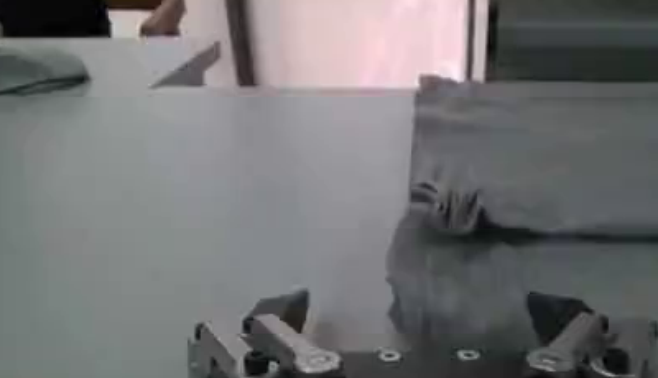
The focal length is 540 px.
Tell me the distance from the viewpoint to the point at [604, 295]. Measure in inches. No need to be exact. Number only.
9
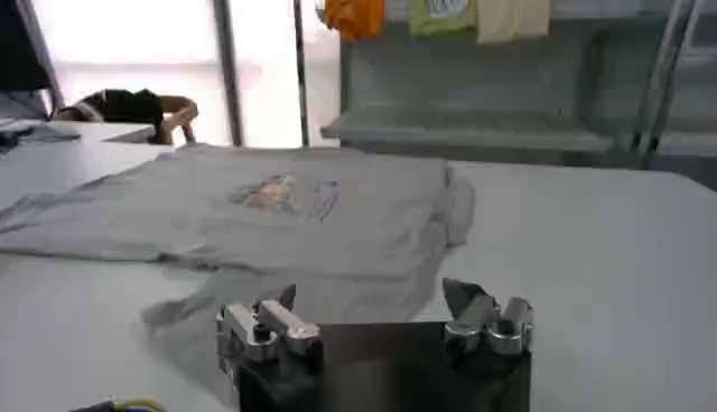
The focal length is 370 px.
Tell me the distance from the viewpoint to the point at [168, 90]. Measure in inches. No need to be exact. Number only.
82
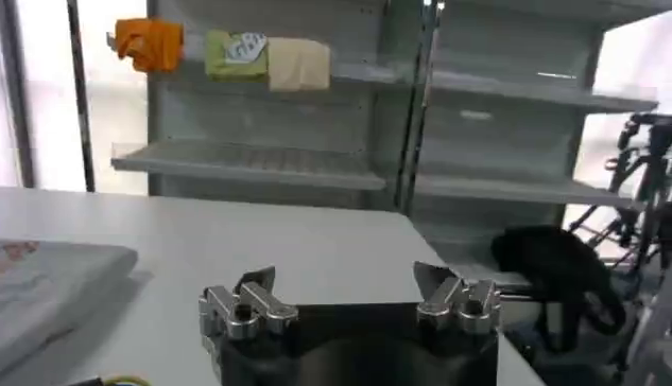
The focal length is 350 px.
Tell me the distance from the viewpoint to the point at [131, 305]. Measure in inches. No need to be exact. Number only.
13
